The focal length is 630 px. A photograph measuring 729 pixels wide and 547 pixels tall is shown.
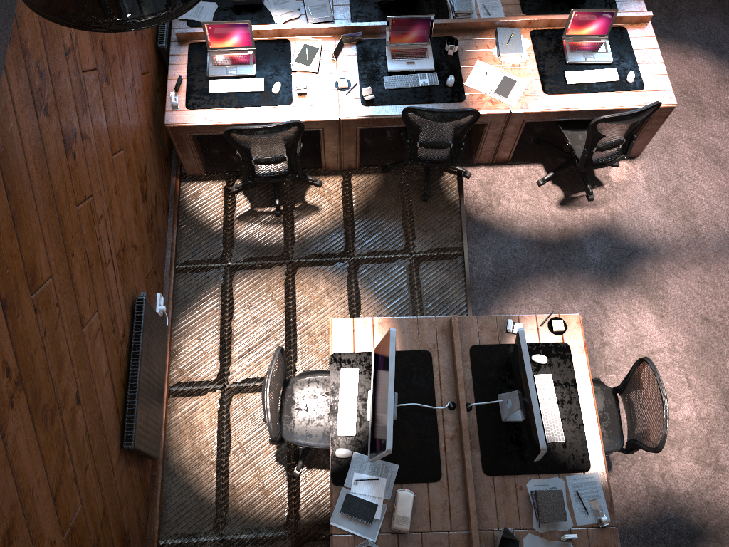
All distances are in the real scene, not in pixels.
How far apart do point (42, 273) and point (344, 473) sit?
2.09m

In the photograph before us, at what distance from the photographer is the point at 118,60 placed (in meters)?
4.24

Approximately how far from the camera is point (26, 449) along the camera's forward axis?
2755mm

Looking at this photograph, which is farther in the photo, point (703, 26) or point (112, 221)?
point (703, 26)

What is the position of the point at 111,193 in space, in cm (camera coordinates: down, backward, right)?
(-50, -397, -159)

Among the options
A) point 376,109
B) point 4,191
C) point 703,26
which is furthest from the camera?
point 703,26

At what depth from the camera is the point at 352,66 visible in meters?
5.20

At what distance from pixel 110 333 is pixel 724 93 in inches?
232

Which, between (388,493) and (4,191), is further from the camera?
(388,493)

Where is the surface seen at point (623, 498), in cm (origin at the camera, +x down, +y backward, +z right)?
(163, -459, 189)

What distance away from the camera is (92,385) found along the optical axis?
3.52m

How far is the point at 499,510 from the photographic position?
3.85 meters

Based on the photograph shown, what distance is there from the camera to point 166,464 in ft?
15.2

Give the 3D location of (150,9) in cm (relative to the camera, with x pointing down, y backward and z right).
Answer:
(-52, -125, -42)

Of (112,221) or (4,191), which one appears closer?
(4,191)

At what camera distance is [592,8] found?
18.1ft

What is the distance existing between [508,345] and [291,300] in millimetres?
1831

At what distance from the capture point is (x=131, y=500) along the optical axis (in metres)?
4.06

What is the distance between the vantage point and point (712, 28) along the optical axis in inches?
253

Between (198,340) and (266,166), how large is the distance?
1.48 metres

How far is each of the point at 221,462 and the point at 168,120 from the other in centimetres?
265

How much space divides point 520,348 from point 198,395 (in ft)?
8.23

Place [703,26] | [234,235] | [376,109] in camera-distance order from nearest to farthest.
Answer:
[376,109] → [234,235] → [703,26]
